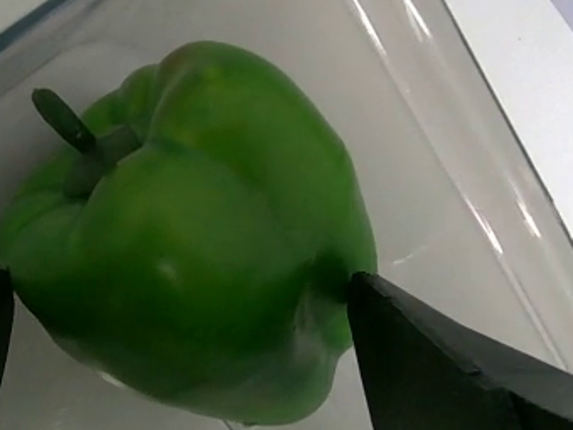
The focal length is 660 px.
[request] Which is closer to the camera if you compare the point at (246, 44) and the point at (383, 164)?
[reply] the point at (246, 44)
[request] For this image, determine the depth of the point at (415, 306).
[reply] 12.8 centimeters
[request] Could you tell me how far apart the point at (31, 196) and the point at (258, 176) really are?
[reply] 5.0 centimeters
